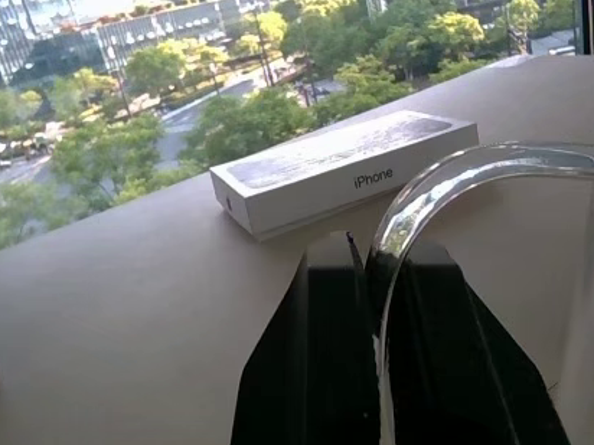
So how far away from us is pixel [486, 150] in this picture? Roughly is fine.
Its depth is about 89 mm.

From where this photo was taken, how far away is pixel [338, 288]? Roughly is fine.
75 mm from the camera.

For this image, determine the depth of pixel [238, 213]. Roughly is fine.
That's 394 mm.

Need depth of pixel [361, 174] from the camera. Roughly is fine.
I'd estimate 390 mm.

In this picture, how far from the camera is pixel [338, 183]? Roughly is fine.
It's 386 mm away.

